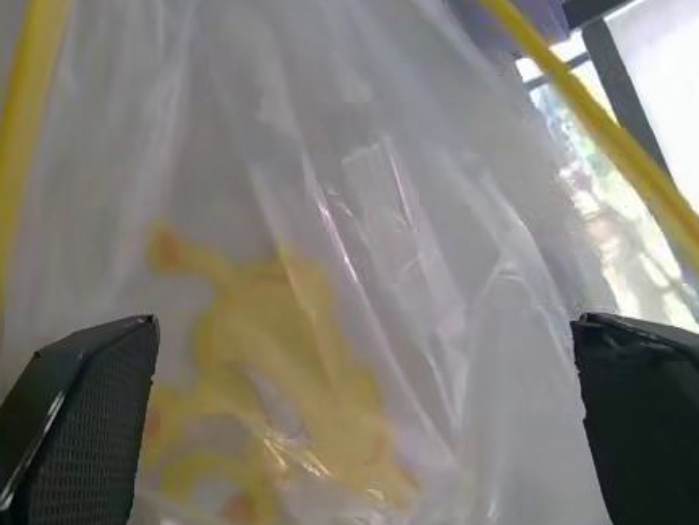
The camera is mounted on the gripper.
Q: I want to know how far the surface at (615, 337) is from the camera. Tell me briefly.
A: Roughly 9.0 cm from the viewpoint.
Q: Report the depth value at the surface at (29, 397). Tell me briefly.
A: 6.8 cm or so.
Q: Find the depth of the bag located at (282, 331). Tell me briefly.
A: About 16.0 cm from the camera.
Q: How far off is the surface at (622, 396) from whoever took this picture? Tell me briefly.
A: Roughly 8.7 cm.
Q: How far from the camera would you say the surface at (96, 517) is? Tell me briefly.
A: It's about 7.5 cm away.
